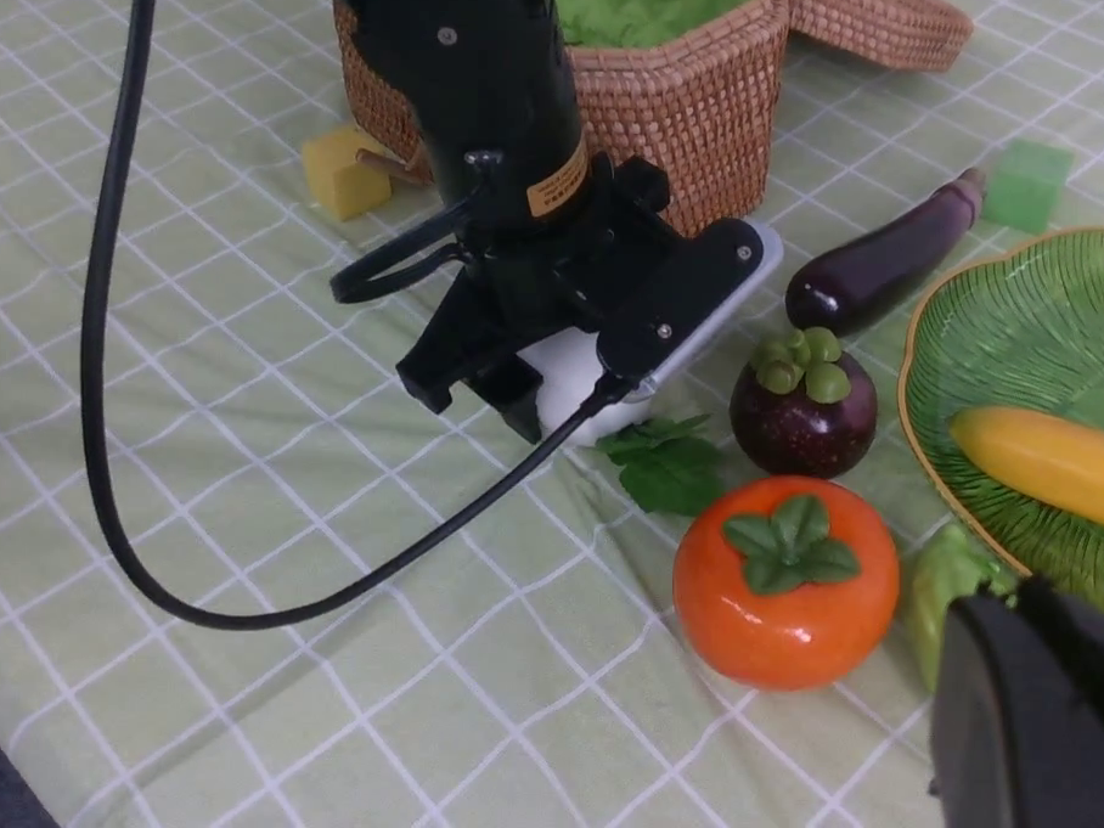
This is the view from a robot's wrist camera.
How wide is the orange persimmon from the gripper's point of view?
roughly 82 millimeters
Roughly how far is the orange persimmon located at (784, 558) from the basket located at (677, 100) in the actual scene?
Somewhere around 231 millimeters.
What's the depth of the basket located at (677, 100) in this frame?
Around 516 millimeters.
